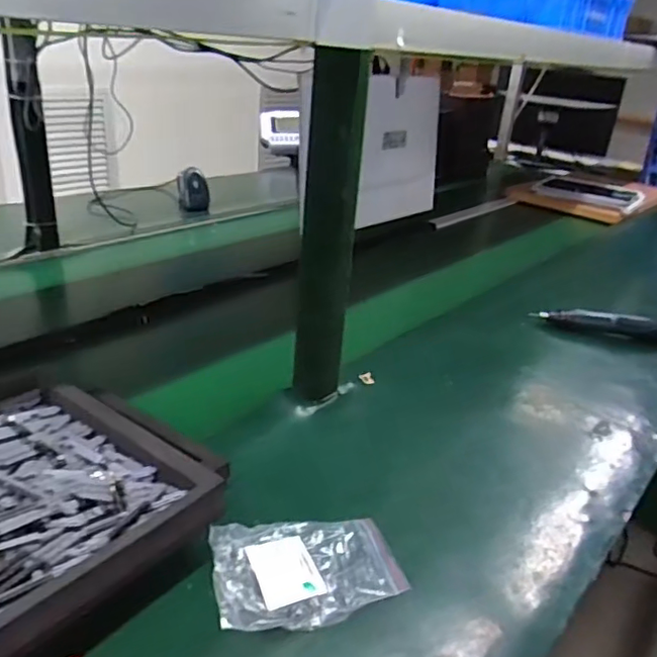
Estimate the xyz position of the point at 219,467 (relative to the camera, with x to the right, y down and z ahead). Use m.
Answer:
(-0.106, 0.136, 0.582)

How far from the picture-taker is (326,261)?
26.24 inches

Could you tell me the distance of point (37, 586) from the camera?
0.401 m

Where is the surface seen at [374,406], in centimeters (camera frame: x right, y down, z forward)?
(5.8, 9.9, 74.8)

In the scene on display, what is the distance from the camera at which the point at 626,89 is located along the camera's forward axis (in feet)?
6.338

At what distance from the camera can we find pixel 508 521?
62.4 cm

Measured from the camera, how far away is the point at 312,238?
0.656 meters

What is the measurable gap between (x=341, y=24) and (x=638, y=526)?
1424 mm

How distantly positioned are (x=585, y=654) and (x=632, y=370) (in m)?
0.732

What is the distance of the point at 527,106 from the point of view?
2.168 meters

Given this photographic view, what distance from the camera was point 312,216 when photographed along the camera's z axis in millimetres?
644

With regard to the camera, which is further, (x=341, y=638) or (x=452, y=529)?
(x=452, y=529)

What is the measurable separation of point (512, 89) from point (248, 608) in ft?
6.790

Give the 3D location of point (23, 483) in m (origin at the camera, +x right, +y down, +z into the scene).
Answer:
(-0.253, 0.129, 0.493)

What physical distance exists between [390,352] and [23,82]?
74.0cm

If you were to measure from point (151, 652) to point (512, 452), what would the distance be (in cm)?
44.7

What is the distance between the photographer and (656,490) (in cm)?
139.9

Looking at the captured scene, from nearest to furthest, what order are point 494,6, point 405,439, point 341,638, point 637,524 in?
1. point 341,638
2. point 405,439
3. point 494,6
4. point 637,524

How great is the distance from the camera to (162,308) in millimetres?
1009

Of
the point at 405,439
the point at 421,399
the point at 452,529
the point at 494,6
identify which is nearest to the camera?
the point at 452,529

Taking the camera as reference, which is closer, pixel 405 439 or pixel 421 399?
pixel 405 439

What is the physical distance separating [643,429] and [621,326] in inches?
8.48

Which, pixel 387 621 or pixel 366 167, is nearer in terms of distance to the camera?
pixel 387 621
